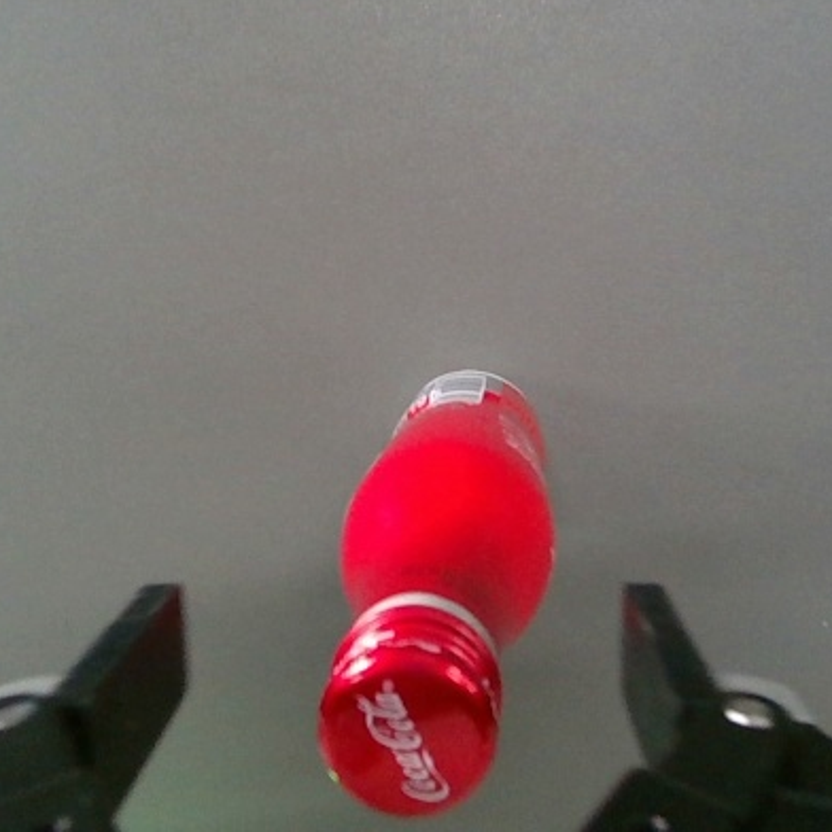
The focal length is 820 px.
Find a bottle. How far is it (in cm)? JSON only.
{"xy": [446, 535], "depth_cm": 15.2}
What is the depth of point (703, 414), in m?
0.30
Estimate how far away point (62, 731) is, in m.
0.11
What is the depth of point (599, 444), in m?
0.30
